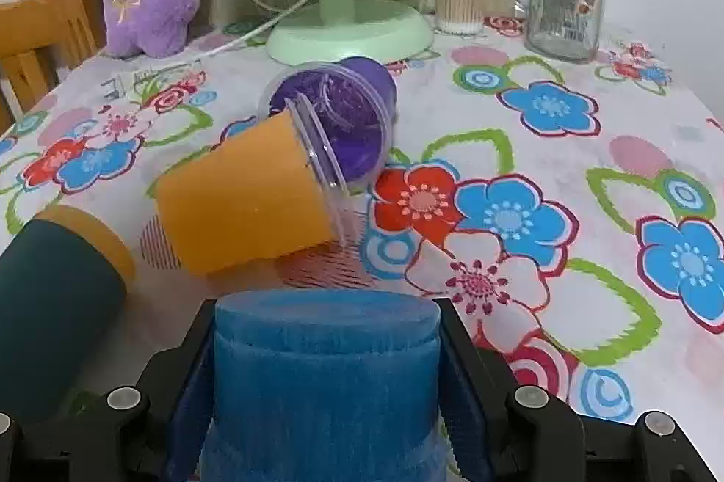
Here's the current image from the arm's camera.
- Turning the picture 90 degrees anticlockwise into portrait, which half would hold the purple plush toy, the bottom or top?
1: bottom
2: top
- 1: bottom
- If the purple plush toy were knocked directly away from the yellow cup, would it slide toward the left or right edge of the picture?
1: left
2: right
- 1: left
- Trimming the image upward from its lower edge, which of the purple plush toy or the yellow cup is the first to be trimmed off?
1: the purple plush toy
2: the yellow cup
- 2: the yellow cup
